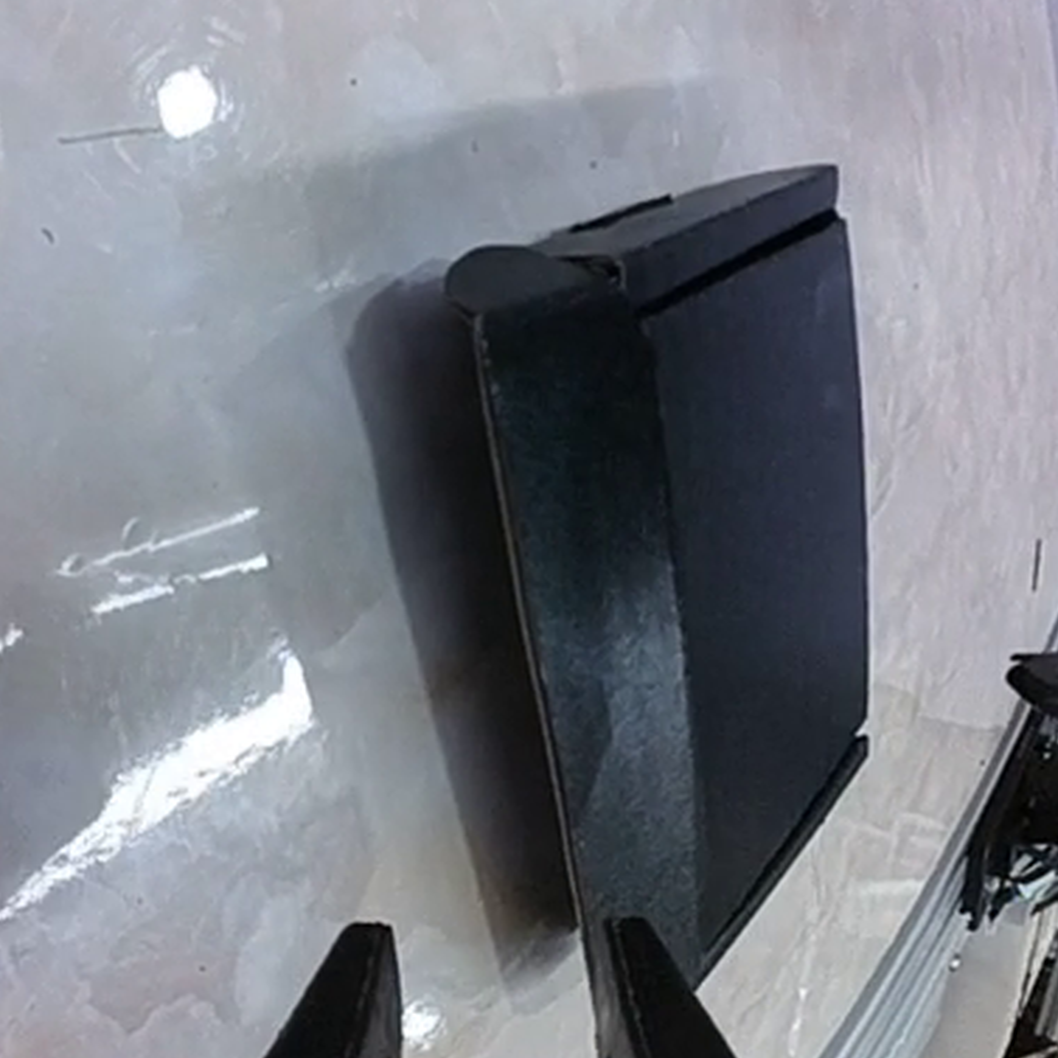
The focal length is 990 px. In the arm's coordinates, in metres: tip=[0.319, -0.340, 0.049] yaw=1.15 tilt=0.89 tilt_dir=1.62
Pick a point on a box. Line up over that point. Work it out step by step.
Box: at (705, 551)
Going straight down, the gripper lands at: (260, 839)
Offset right in the picture ~ 0.061 m
Offset up in the picture ~ 0.033 m
Picture right, in the arm's axes = (cos(yaw), sin(yaw)) = (cos(1.15), sin(1.15)) = (0.408, 0.913)
Picture up, in the arm's axes = (-sin(yaw), cos(yaw)) = (-0.913, 0.408)
Move = offset right * picture right + offset up * picture up = 0.061 * (0.408, 0.913) + 0.033 * (-0.913, 0.408) = (-0.005, 0.069) m
Target = tip + move = (0.319, -0.340) + (-0.005, 0.069) = (0.314, -0.271) m
Length of the move = sqrt((-0.005)**2 + 0.069**2) = 0.069 m
Already lined up (within 0.02 m)? 0.069 >= 0.02, so no
